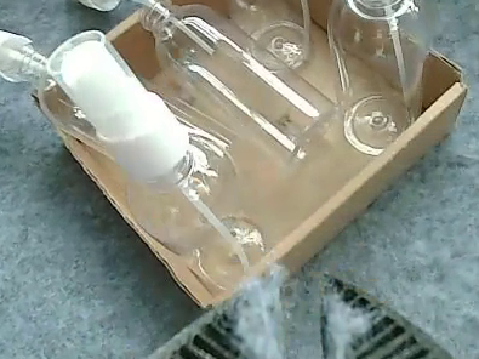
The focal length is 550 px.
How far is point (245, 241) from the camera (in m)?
0.28
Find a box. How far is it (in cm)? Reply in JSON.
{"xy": [297, 203], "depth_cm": 28.0}
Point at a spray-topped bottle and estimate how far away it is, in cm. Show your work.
Location: (232, 79)
Edge pixels: (178, 79), (225, 18)
Apparent size = √((225 - 178)² + (79 - 18)²) = 77 px
Real size ≈ 4.6 cm
Distance = focal length · real size / apparent size = 550 · 4.6 / 77 = 32.9 cm
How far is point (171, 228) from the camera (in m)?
0.26
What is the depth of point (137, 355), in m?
0.26
